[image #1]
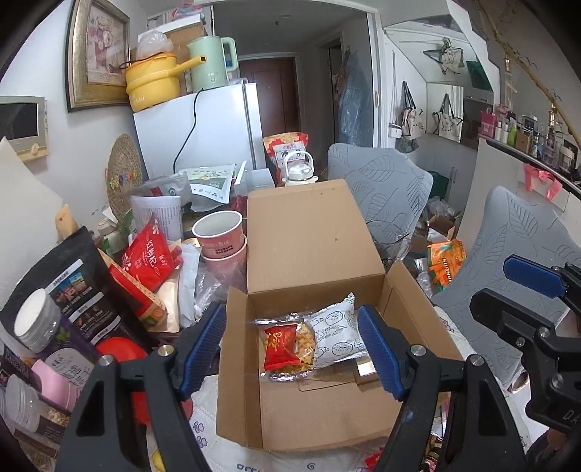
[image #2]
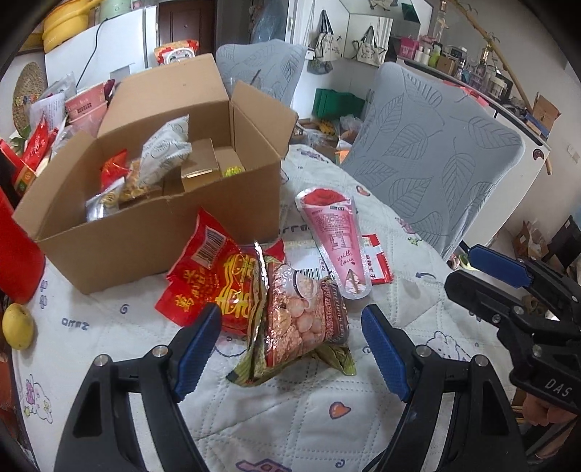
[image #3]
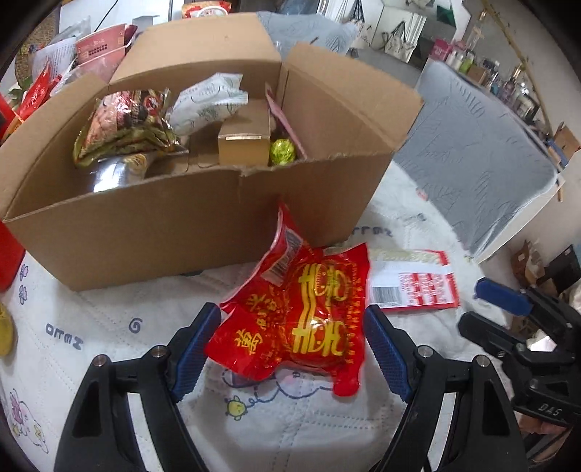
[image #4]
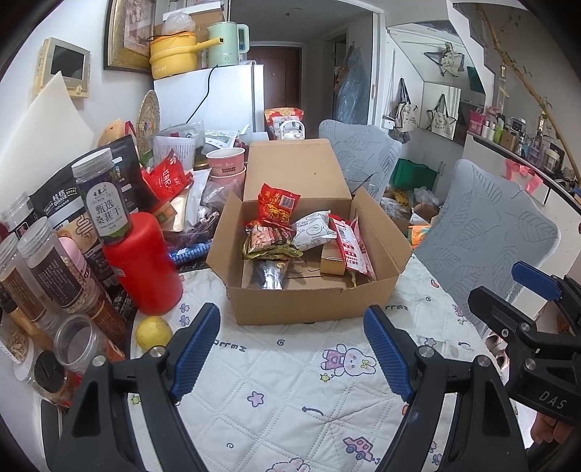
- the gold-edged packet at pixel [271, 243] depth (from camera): 35.8 centimetres
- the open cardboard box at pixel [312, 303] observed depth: 28.1 centimetres
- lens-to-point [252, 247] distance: 34.9 centimetres
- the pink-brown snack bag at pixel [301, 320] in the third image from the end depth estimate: 10.8 centimetres
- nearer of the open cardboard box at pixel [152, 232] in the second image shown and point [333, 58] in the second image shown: The open cardboard box at pixel [152, 232] in the second image shown
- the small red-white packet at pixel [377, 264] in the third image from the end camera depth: 20.4 centimetres
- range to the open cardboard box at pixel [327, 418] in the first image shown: 23.9 centimetres
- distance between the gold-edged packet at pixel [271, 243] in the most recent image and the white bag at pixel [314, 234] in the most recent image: 8.0 centimetres
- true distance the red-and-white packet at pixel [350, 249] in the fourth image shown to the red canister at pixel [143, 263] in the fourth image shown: 33.2 centimetres
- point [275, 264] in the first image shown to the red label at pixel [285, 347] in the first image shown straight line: 13.7 centimetres
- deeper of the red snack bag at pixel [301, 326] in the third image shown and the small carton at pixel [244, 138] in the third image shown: The small carton
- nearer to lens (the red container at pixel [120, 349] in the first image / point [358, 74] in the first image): The red container at pixel [120, 349] in the first image
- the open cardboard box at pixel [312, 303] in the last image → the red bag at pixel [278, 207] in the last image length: 22.5 centimetres
